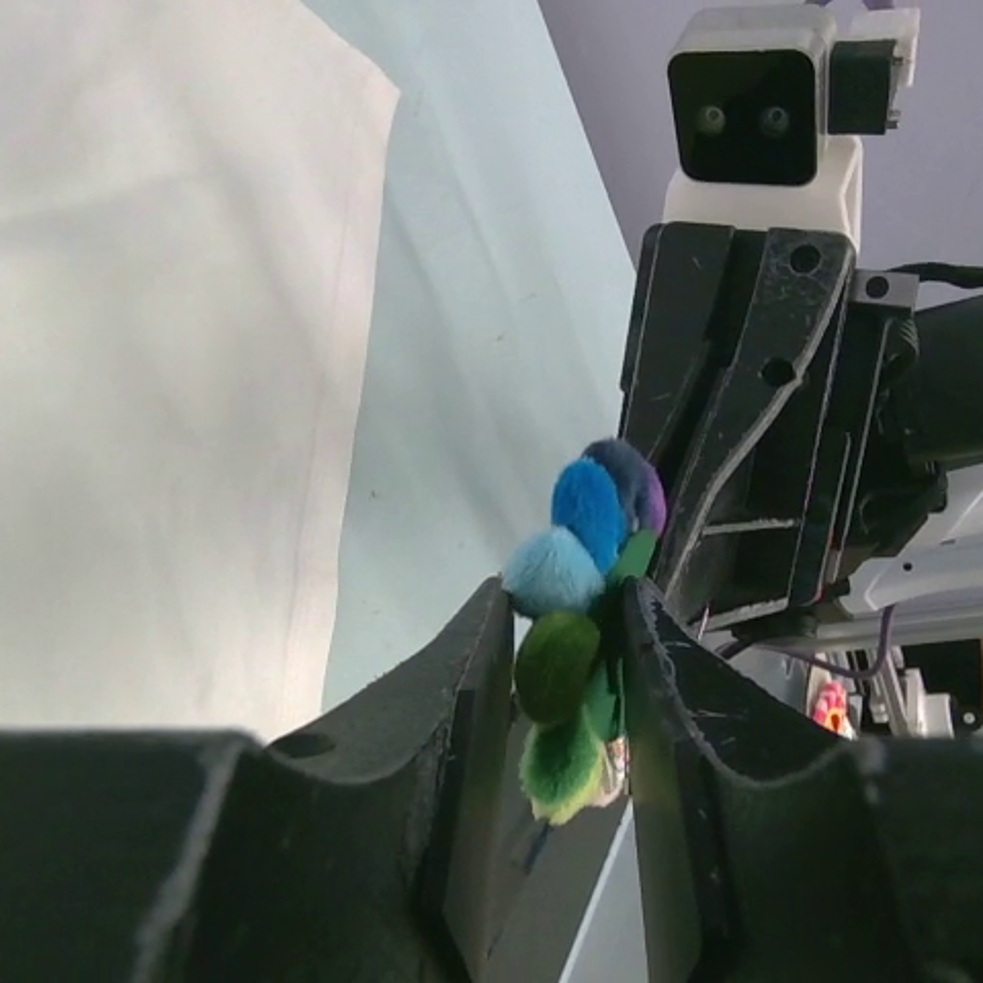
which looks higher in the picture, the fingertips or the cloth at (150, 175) the cloth at (150, 175)
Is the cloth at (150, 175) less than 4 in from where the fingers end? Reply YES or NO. NO
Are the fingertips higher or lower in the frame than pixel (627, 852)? higher
